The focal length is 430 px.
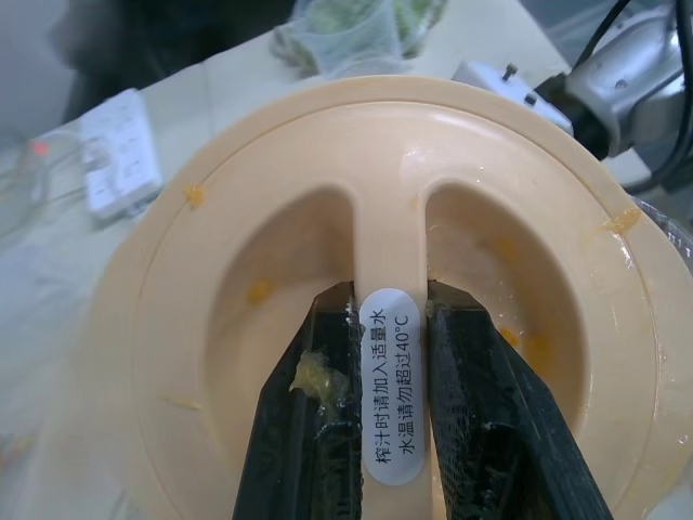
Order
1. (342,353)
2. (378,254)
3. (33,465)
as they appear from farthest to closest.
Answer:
(33,465), (378,254), (342,353)

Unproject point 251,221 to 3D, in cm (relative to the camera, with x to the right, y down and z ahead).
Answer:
(-2.2, -0.9, 10.0)

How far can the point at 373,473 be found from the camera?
8.4cm

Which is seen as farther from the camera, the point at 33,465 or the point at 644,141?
the point at 33,465

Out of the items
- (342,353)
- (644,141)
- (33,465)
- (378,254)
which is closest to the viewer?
(342,353)

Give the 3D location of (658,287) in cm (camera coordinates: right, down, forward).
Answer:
(7.3, 0.6, 9.7)

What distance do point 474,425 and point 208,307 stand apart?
6.2cm

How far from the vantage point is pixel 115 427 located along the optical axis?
92 mm

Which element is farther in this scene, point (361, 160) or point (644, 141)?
point (644, 141)

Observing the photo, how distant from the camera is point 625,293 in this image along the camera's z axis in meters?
0.096

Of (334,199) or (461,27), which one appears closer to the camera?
(334,199)

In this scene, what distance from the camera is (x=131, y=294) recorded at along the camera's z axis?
9.6 cm

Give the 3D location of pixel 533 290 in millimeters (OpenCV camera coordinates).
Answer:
(47, 7, 105)

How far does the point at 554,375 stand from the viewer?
0.327 feet

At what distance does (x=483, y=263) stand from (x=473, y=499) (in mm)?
63

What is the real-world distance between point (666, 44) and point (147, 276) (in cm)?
27.1

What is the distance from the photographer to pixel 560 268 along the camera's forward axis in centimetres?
9.8

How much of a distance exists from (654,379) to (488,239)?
0.047 meters

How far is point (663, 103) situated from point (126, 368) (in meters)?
0.283

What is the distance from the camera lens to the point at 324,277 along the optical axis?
0.120 metres

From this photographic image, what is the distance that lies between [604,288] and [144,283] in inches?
4.12

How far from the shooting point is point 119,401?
92 millimetres

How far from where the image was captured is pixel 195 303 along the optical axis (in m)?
0.095
